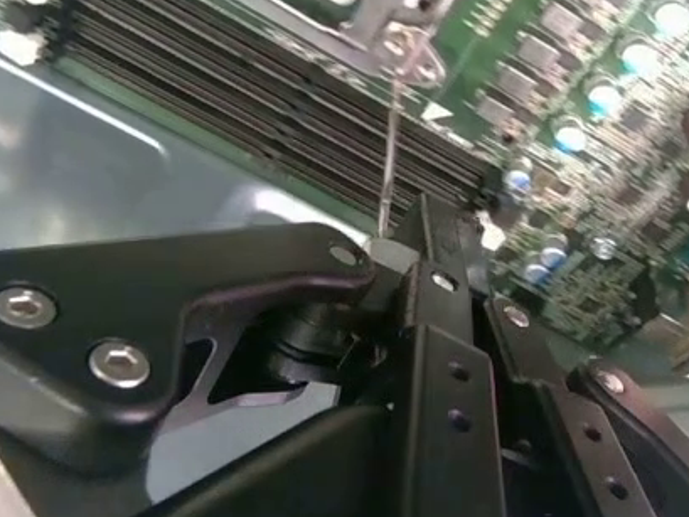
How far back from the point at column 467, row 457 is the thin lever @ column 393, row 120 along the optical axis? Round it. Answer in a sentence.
The range offset of the thin lever @ column 393, row 120 beyond the point at column 467, row 457 is 13 cm.

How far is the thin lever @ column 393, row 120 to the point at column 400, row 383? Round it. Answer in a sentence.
The distance of the thin lever @ column 393, row 120 from the point at column 400, row 383 is about 13 cm.

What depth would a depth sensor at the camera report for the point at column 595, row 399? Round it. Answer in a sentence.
Looking through the camera, the point at column 595, row 399 is about 11 cm away.

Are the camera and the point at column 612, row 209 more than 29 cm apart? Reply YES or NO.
NO

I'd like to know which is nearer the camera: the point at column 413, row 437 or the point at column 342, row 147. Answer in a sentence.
Between the point at column 413, row 437 and the point at column 342, row 147, the one that comes first in depth is the point at column 413, row 437.

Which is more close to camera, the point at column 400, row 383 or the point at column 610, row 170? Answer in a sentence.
Of the point at column 400, row 383 and the point at column 610, row 170, nearest the camera position is the point at column 400, row 383.

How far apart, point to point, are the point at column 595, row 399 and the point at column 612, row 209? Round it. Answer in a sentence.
Between the point at column 595, row 399 and the point at column 612, row 209, the distance is 12 cm.

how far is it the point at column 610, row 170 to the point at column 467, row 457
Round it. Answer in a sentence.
A straight line from the point at column 610, row 170 to the point at column 467, row 457 would be 15 cm long.

